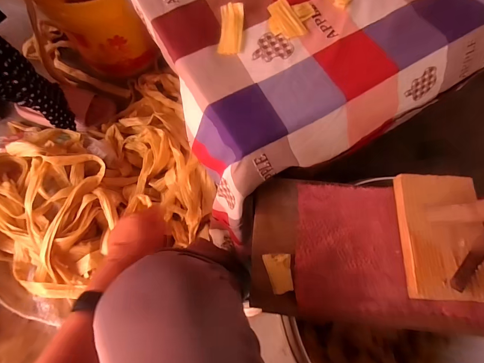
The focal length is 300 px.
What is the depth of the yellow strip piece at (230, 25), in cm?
35.5
